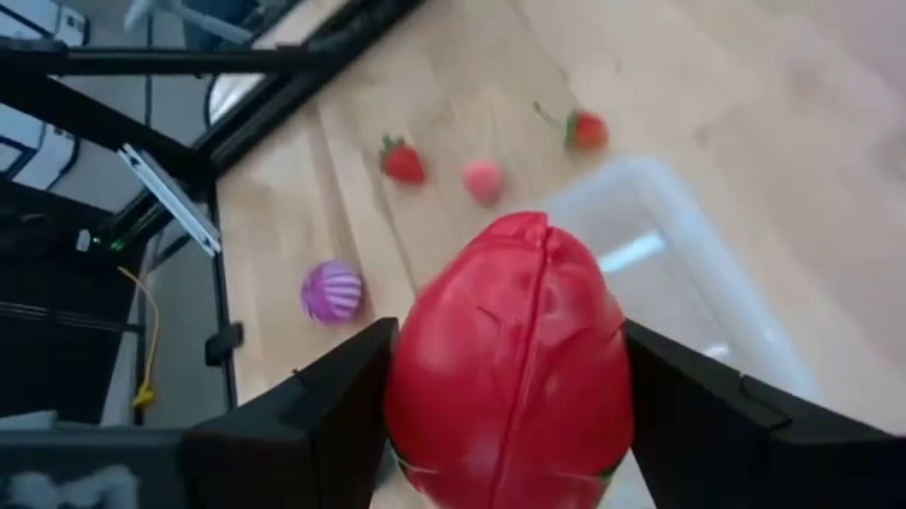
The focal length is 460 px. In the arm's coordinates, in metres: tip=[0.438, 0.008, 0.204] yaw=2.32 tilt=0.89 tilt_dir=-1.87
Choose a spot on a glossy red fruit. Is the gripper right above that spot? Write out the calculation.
Glossy red fruit: pixel (511, 364)
Spot straight below the gripper: (499, 334)
Error right in the image ≈ 0.017 m
Error up in the image ≈ -0.012 m
Image right, in the arm's axes = (cos(yaw), sin(yaw)) = (cos(2.32), sin(2.32)) = (-0.681, 0.732)
Image up, in the arm's axes = (-sin(yaw), cos(yaw)) = (-0.732, -0.681)
Move = error right × image right + error up × image up = 0.017 × (-0.681, 0.732) + (-0.012) × (-0.732, -0.681) = (-0.003, 0.021) m
New position = tip + move = (0.438, 0.008) + (-0.003, 0.021) = (0.435, 0.029) m
Distance to move = √((-0.003)² + 0.021²) = 0.021 m
Lined up (within 0.02 m)? 0.021 ≥ 0.02, so no
